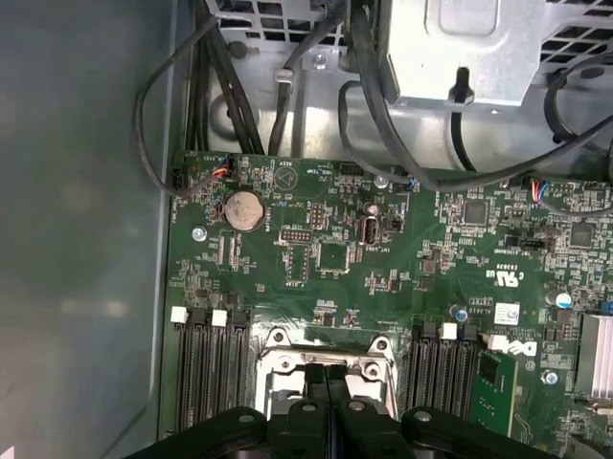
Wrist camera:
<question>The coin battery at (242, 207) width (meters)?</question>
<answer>0.020 meters</answer>
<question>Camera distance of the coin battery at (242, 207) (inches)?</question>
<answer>7.7 inches</answer>
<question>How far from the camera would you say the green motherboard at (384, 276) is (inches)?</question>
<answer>8.0 inches</answer>
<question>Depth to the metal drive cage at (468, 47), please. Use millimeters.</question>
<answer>118 millimeters</answer>
